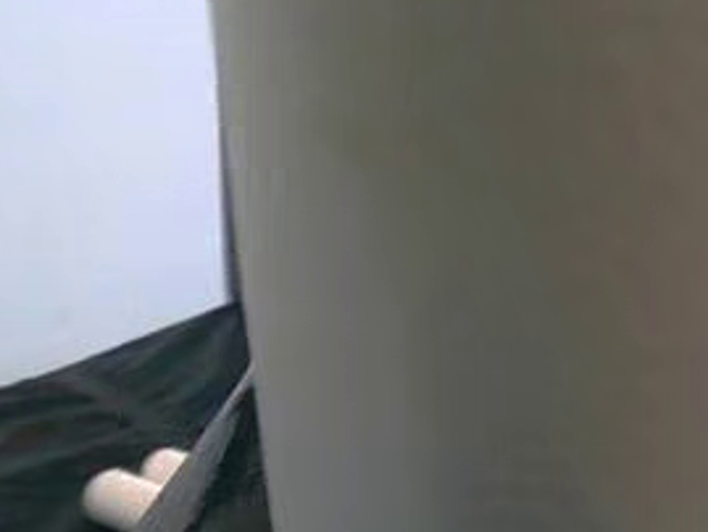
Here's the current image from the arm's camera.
The camera sees pixel (156, 520) at a depth of 7 centimetres.
The distance from pixel (156, 520) to pixel (548, 90) is 4 centimetres.
The camera is separated from pixel (548, 90) by 5 centimetres.
In the comparison between pixel (456, 264) and pixel (93, 314), the closer to the camera is pixel (456, 264).
The scene depth at pixel (409, 230) is 5 centimetres.
